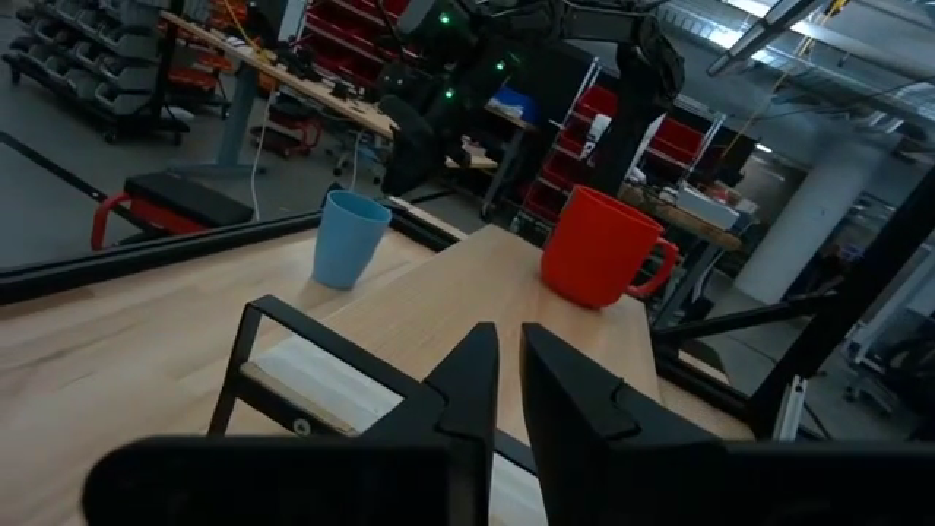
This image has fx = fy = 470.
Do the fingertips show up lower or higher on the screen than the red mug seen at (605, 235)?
lower
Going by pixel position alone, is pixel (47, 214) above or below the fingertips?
above
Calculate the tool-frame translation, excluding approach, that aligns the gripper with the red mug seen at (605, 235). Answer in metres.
0.11 to the right; 0.06 down
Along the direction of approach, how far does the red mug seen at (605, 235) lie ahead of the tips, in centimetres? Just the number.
30
